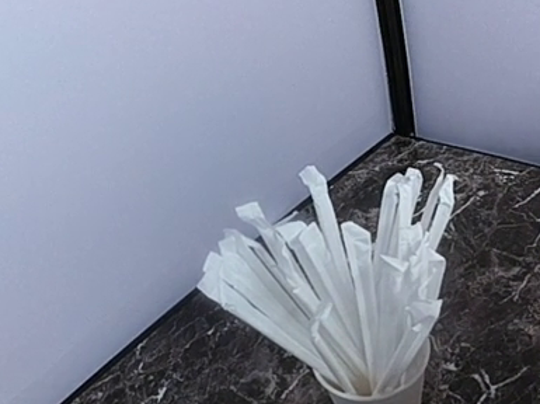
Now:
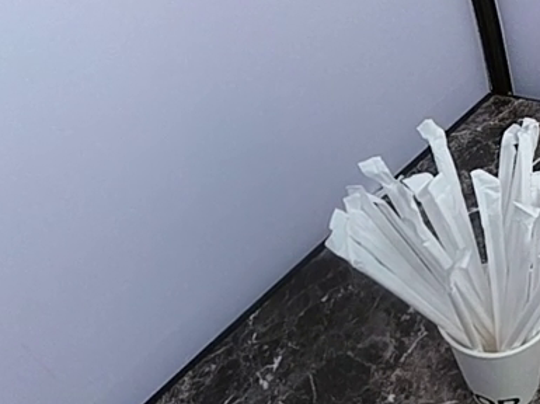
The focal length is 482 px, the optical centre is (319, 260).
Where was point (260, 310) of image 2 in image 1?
[147, 340]
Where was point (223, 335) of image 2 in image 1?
[111, 363]
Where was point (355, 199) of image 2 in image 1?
[230, 243]
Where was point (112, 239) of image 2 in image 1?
[5, 261]
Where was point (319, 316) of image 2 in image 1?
[204, 349]
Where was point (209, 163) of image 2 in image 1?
[104, 190]
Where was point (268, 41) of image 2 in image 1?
[172, 71]
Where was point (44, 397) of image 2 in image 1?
out of view
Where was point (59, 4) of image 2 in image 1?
out of view
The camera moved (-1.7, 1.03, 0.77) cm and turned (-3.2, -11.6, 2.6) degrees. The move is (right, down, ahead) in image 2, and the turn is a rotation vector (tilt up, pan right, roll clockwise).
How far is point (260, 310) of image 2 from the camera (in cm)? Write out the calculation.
In image 1: (147, 340)
Lens distortion: too large to triangulate
Depth ~ 59.1 cm
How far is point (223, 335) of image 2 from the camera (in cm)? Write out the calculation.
In image 1: (111, 363)
Lens distortion: too large to triangulate
Depth ~ 58.1 cm
